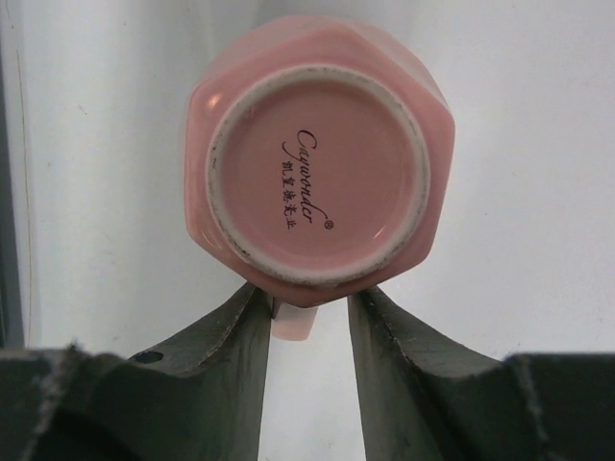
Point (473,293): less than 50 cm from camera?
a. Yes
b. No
a.
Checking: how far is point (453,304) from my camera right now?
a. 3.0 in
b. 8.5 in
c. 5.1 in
b.
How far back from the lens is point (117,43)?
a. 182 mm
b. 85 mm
a.
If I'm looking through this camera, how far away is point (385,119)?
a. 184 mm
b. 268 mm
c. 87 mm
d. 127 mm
c.
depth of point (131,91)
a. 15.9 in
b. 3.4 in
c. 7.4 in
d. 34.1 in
c.
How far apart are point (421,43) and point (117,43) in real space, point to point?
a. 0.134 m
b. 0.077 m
a.
